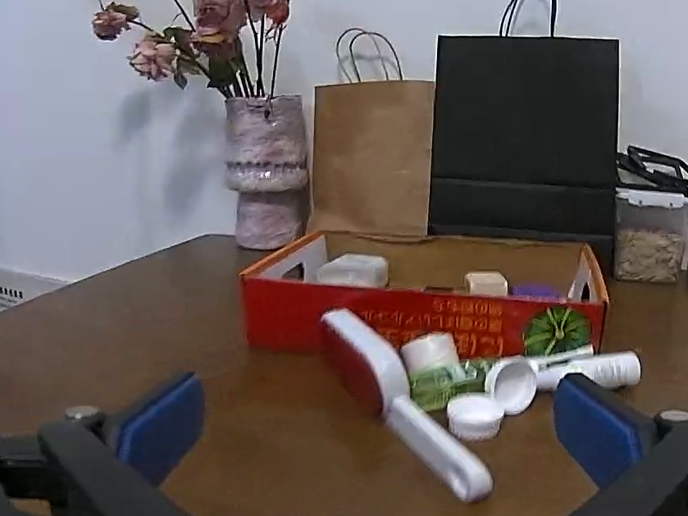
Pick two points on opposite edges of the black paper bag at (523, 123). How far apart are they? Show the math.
True span ≈ 24.8 cm
Edge pixels: (434, 120), (617, 127)
Span in the image = √((617 − 434)² + (127 − 120)²) = 183 px
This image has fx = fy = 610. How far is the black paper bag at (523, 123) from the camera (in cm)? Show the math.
Depth = focal length × true span / span in the image = 610 × 24.8 / 183 = 82.7 cm
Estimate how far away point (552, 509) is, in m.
0.326
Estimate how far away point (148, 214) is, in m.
1.155
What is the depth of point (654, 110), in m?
0.824
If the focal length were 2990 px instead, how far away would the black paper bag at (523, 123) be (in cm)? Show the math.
Depth = focal length × true span / span in the image = 2990 × 24.8 / 183 = 405.2 cm
